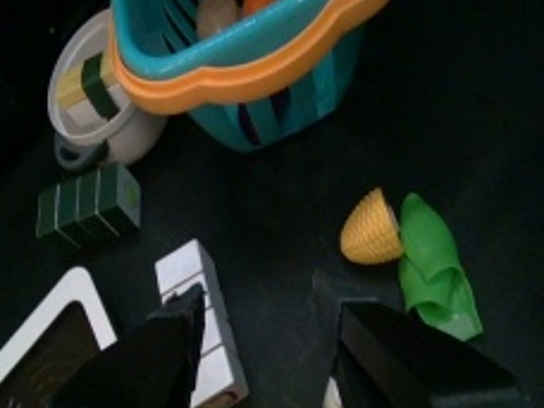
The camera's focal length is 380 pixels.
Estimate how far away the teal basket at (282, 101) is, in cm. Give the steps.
Physical span: about 16.8 cm
Edge pixels: (113, 48), (359, 48)
Span in pixels = 359 - 113 = 246 px
Depth = focal length * physical span / span in pixels = 380 * 16.8 / 246 = 26.0 cm
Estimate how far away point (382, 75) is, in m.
0.319
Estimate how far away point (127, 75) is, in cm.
22.5
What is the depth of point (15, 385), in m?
0.307
